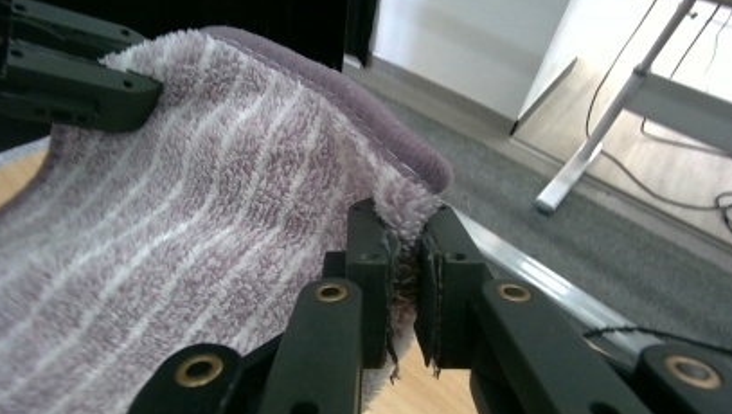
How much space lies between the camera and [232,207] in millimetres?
129

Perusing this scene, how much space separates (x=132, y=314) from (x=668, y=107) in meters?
1.585

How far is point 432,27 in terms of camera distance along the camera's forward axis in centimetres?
151.7

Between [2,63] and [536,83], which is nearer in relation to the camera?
[2,63]

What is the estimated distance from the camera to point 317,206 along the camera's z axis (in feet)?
0.390

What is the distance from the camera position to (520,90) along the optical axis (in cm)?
145.2

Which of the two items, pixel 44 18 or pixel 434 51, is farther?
pixel 434 51

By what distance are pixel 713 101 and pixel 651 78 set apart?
0.589ft

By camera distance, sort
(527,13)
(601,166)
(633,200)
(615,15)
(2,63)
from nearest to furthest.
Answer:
(2,63) → (527,13) → (633,200) → (601,166) → (615,15)

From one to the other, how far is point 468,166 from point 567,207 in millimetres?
364

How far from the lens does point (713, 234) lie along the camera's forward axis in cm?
134.6

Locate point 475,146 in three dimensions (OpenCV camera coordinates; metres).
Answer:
(0.423, -0.232, 1.513)

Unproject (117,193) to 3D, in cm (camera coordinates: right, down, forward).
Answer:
(-9.4, -0.5, 14.6)

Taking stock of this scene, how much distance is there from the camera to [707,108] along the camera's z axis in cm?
120.4

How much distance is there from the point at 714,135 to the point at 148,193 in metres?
1.612

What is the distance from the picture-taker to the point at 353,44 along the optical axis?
1.782m

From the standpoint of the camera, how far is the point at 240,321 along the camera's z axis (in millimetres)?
116

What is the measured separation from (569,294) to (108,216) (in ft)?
3.976

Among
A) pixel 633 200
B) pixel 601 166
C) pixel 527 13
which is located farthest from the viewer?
pixel 601 166

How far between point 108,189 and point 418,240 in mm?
124

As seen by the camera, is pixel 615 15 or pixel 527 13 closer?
pixel 527 13

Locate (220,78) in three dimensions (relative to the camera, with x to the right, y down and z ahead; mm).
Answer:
(-50, -44, 133)

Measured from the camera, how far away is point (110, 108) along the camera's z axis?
0.126 meters
